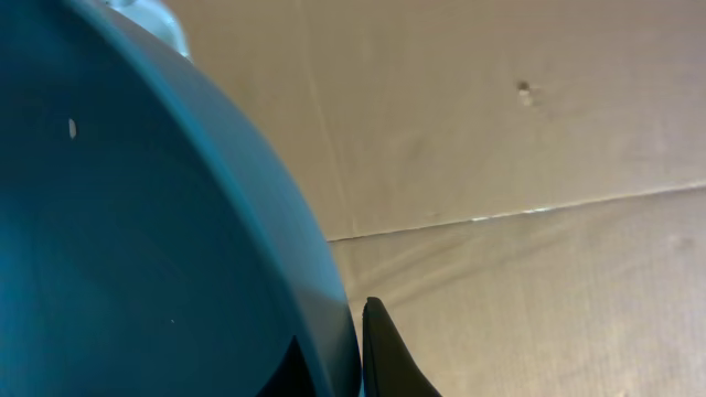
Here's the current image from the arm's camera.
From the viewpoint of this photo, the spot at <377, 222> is 38.5 cm away.
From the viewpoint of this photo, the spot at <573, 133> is 31.6 cm away.
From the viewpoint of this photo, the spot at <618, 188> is 31.6 cm away.
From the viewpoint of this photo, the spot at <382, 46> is 34.9 cm away.
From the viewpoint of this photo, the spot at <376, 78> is 35.6 cm away.
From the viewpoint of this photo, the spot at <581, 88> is 30.7 cm away.
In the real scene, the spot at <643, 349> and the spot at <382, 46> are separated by 38.5 cm, point to point.
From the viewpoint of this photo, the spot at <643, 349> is 34.1 cm away.
